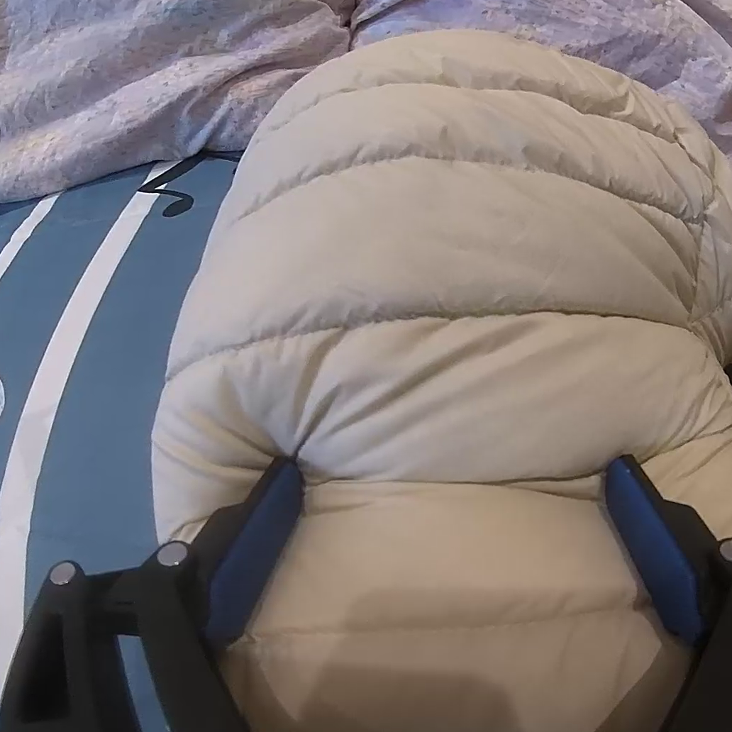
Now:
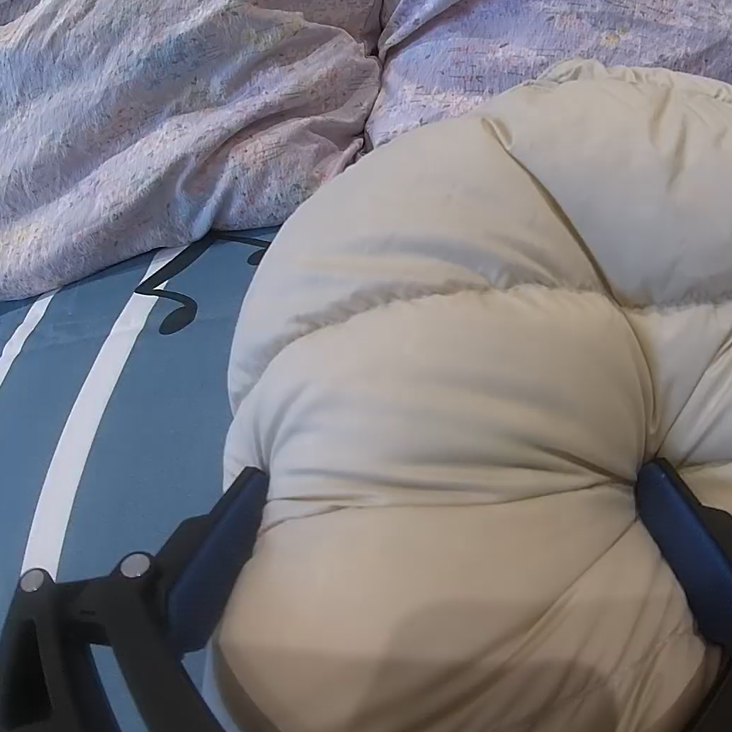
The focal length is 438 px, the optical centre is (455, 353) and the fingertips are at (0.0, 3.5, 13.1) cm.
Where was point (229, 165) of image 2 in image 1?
[227, 99]
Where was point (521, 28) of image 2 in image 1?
[462, 17]
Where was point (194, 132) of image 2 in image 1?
[204, 70]
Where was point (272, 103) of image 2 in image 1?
[267, 55]
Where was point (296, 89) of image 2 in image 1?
[286, 47]
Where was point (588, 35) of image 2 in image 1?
[511, 26]
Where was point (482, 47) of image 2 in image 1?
[430, 29]
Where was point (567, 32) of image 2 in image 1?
[495, 23]
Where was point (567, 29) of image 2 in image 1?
[496, 20]
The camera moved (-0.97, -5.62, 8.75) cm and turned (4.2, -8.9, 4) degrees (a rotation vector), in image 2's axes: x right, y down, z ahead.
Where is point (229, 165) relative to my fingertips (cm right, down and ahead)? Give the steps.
Match in image 1: (227, 99)
Lens distortion: too large to triangulate
Depth by eye ≈ 24.1 cm
Right of the camera ≈ -14.9 cm
Down from the camera ≈ -12.3 cm
Offset = (right, down, depth) - fingertips = (-14.9, -12.3, 24.1) - (0.0, 3.5, 13.1) = (-14.9, -15.8, 11.0) cm
Between the fingers? no
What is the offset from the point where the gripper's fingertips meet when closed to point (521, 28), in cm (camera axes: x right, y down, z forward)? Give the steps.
Match in image 1: (462, 17)
Lens distortion: too large to triangulate
Depth by eye ≈ 22.5 cm
Right of the camera ≈ 4.3 cm
Down from the camera ≈ -21.1 cm
Offset = (right, down, depth) - fingertips = (4.3, -21.1, 22.5) - (0.0, 3.5, 13.1) = (4.3, -24.6, 9.4) cm
Between the fingers? no
